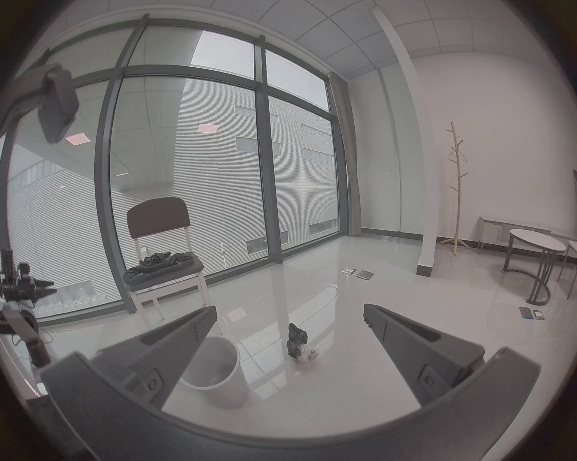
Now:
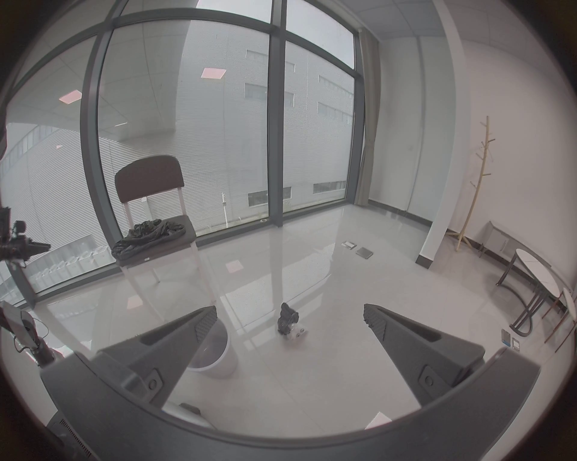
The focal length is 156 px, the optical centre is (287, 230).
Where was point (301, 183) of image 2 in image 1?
[297, 225]
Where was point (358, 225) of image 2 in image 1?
[355, 252]
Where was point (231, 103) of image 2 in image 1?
[228, 154]
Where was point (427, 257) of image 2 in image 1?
[426, 266]
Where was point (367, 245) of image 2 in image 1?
[366, 268]
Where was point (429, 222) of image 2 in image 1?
[421, 236]
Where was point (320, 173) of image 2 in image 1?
[312, 210]
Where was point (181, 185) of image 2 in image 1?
[188, 224]
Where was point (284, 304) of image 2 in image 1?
[291, 325]
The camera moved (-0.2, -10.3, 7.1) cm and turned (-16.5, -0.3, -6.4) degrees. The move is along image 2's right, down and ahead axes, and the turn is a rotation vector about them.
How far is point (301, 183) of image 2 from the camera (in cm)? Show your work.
Same point in image 1: (297, 225)
Lens distortion: small
Corrected for the turn = (297, 225) rotated by (16.5, 0.3, 6.4) degrees = (301, 180)
Disparity in y = 180 - 183 = -3 px, too small to triangulate
Estimated depth ≈ 184.7 cm
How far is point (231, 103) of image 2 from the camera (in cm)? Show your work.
Same point in image 1: (228, 154)
Lens distortion: too large to triangulate
Estimated depth ≈ 104.9 cm
